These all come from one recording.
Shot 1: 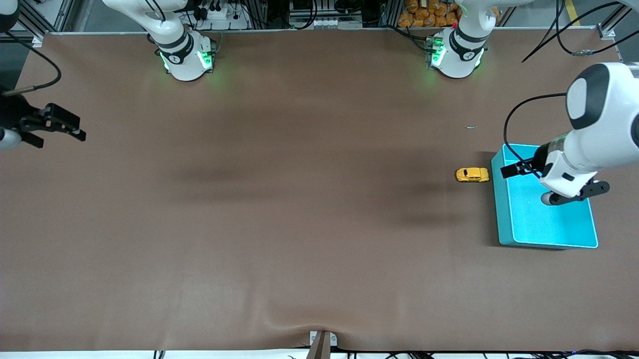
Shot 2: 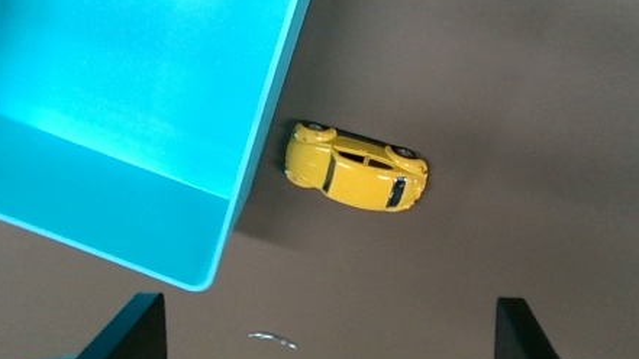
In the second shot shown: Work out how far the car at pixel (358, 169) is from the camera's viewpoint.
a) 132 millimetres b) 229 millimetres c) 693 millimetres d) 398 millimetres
d
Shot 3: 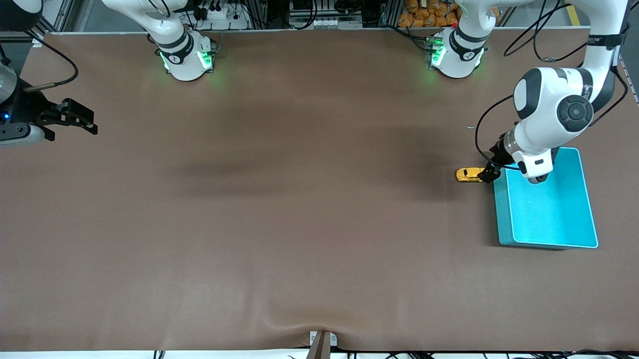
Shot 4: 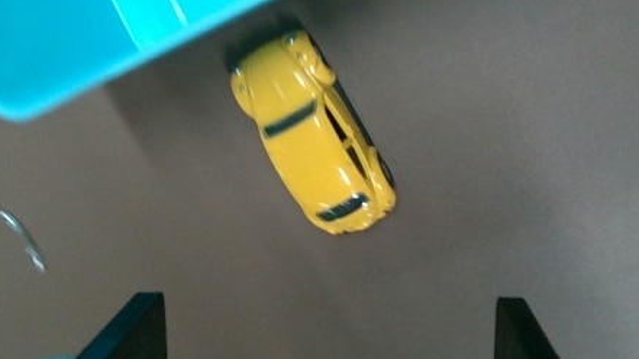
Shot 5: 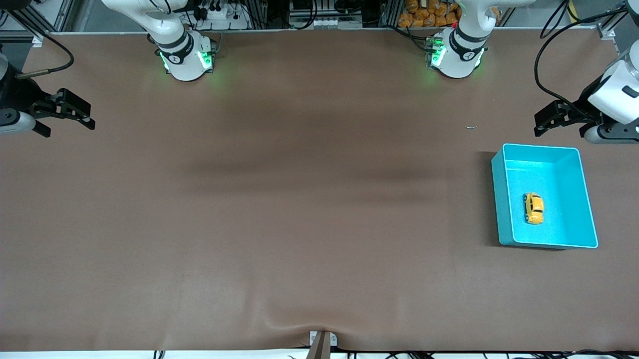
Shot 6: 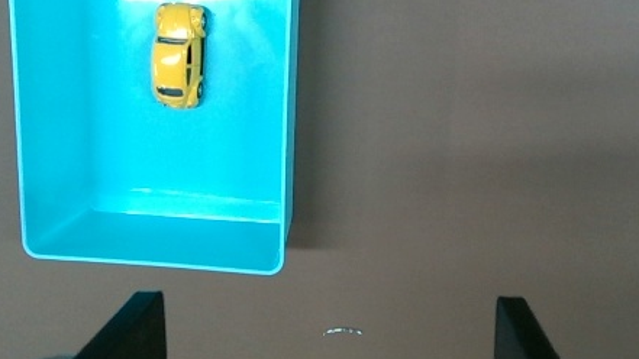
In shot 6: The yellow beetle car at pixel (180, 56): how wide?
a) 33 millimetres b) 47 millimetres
b
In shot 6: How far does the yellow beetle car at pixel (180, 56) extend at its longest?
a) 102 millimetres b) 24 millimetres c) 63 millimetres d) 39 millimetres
a
